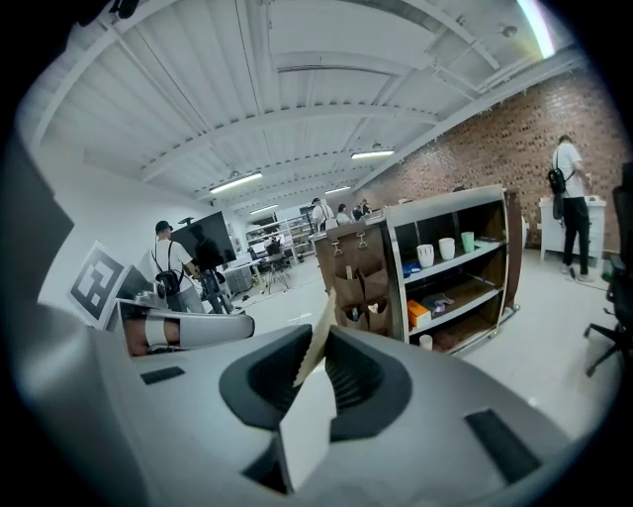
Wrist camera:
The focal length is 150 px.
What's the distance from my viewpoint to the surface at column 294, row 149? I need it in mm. 2735
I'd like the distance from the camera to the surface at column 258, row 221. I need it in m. 4.447
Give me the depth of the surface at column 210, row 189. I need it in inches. 102.6
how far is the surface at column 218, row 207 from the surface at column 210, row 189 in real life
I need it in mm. 1409
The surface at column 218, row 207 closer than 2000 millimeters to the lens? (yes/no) no
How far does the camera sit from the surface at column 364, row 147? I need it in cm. 323.9
